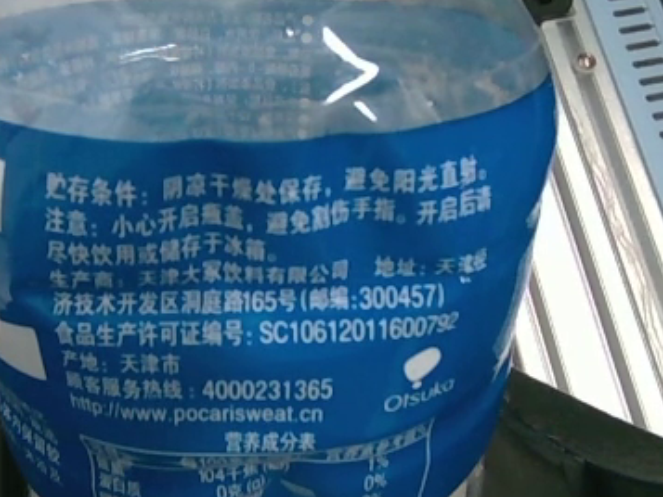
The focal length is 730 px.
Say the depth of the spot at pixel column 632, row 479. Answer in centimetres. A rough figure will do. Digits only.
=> 7
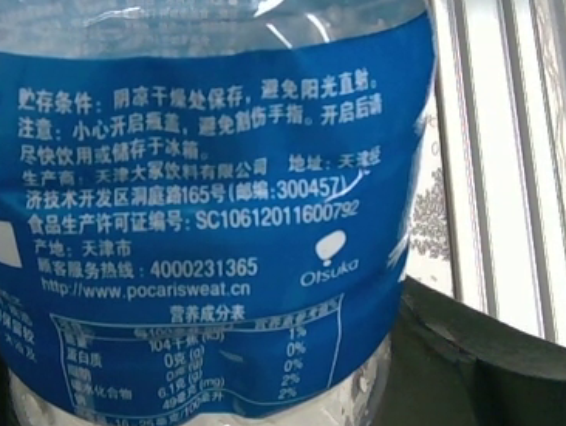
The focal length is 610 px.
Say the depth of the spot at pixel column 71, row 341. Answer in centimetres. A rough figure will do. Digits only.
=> 6
